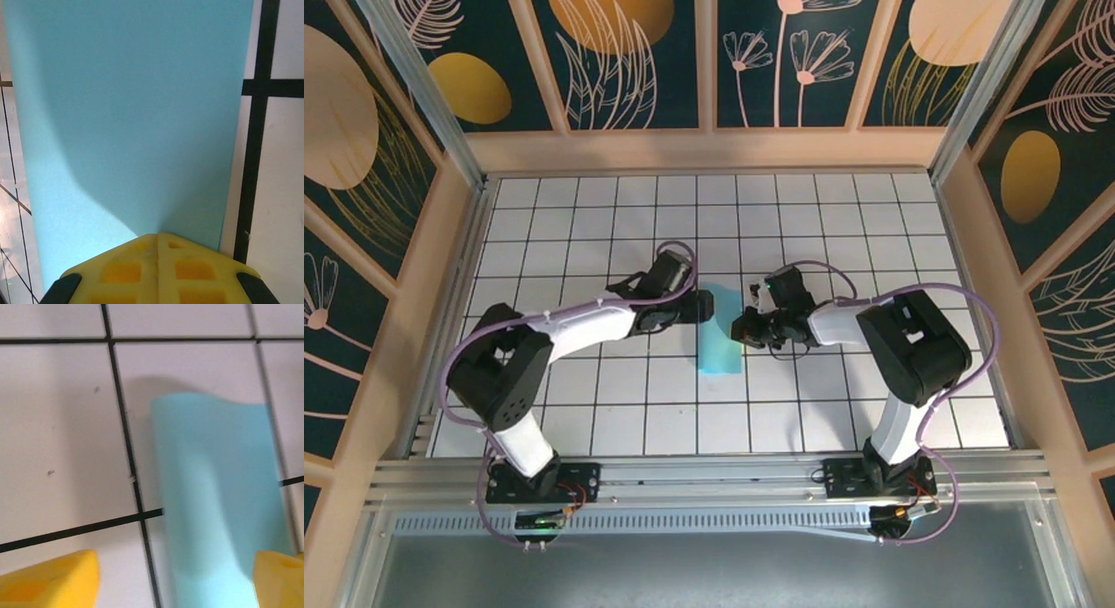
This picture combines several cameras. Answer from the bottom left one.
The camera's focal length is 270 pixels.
### How far are you from the bowed paper near <220, 505>? Measure from the fingertips. No need to be exact. Reply in plain English.
7cm from the fingertips.

